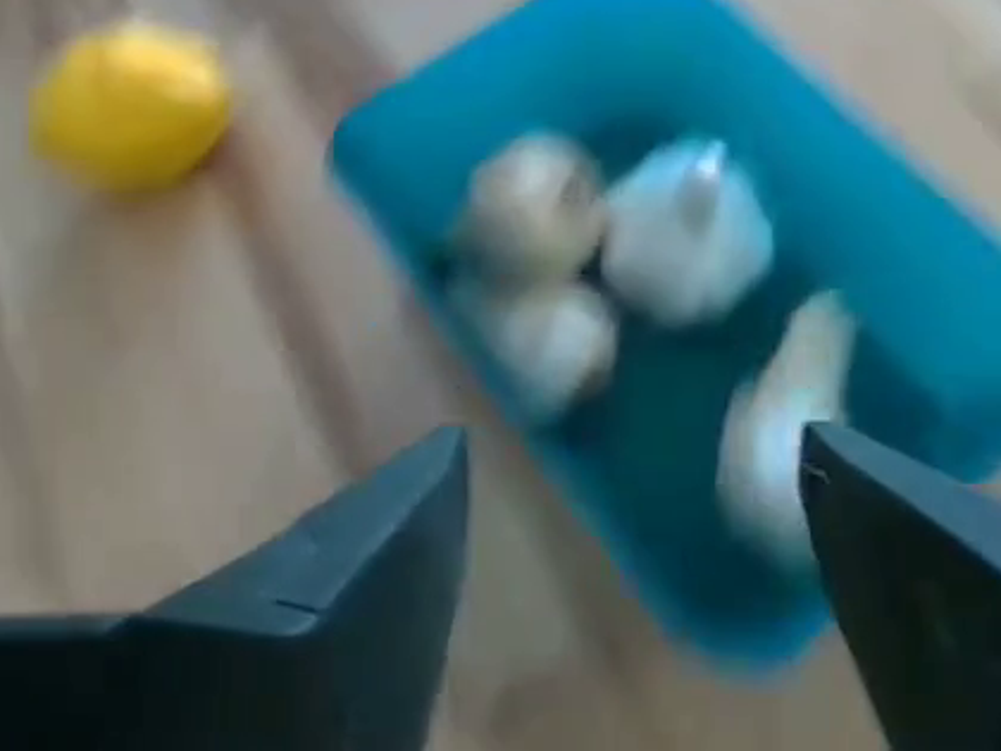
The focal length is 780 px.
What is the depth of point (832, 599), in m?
0.095
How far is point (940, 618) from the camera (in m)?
0.073
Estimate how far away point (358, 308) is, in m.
0.272
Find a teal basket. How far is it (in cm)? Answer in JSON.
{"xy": [623, 63], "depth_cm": 27.0}
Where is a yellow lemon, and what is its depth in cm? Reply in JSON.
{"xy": [129, 96], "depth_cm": 26.4}
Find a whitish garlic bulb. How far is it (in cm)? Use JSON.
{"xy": [532, 218], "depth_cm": 22.4}
